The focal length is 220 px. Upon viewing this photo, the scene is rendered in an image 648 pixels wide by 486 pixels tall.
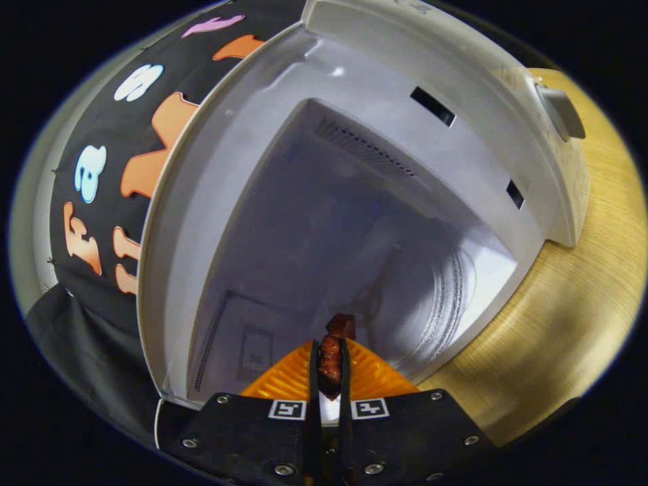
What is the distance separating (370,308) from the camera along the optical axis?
0.246 m

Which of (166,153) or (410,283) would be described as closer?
(410,283)

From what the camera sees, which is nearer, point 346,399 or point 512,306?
point 346,399

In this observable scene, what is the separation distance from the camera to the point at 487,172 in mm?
82

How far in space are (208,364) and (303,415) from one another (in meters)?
0.199

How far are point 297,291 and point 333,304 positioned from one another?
65mm

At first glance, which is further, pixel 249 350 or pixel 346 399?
pixel 249 350

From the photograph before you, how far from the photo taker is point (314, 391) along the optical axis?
0.252 ft

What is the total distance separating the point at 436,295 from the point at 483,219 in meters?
0.100

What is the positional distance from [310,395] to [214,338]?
21.3cm

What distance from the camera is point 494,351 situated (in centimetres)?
12.3

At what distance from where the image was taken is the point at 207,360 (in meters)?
0.191

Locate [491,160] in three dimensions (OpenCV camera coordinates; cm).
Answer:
(8.3, -4.8, 7.9)

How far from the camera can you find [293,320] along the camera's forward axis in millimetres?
342

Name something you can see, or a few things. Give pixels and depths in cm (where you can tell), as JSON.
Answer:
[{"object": "microwave", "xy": [360, 88]}, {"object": "food", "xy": [333, 355], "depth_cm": 11.5}, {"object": "wooden table", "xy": [576, 297]}]

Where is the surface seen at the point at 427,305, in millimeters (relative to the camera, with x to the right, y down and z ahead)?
(92, 63, 173)

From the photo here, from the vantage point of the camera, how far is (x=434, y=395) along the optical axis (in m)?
0.058

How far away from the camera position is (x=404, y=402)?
2.26 inches
